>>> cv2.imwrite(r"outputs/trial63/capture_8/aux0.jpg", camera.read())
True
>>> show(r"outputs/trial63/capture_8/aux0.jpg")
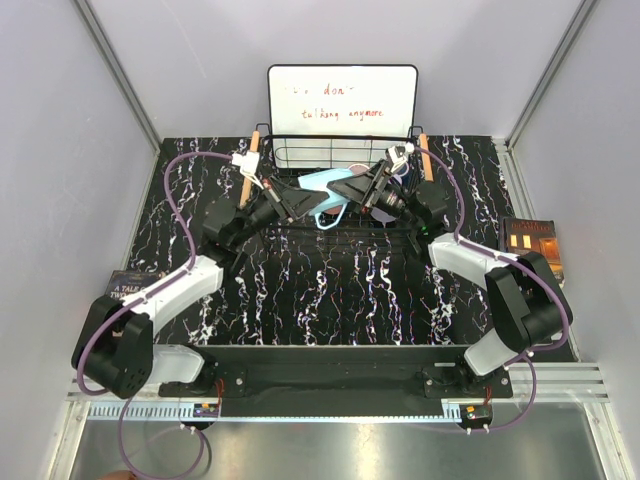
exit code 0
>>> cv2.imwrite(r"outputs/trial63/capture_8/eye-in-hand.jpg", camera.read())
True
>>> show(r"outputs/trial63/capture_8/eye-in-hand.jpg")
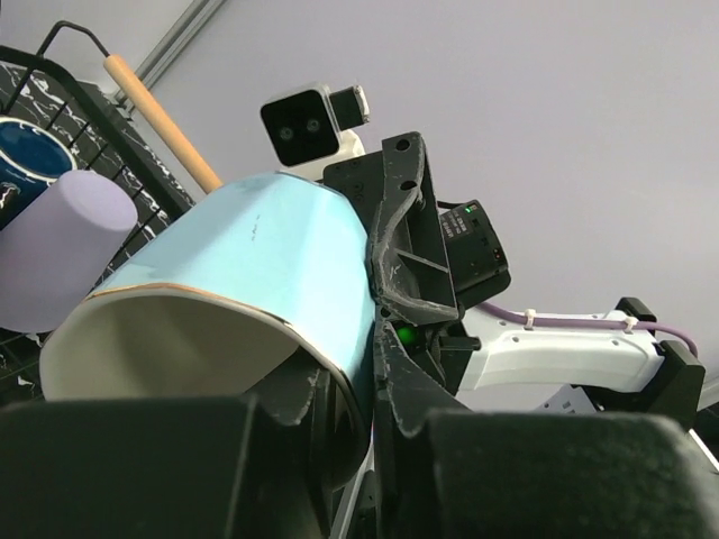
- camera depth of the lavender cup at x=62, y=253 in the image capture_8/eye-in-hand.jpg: 32.5cm
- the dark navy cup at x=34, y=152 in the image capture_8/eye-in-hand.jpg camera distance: 37.2cm
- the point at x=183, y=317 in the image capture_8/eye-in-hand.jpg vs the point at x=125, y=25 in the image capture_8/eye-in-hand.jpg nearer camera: the point at x=183, y=317 in the image capture_8/eye-in-hand.jpg
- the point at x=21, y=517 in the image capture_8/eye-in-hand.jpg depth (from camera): 2.9cm
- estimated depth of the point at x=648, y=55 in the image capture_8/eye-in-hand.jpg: 63.3cm
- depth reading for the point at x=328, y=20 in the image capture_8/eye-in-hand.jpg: 70.5cm
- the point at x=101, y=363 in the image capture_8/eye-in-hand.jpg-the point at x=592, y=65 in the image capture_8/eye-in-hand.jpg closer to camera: the point at x=101, y=363 in the image capture_8/eye-in-hand.jpg
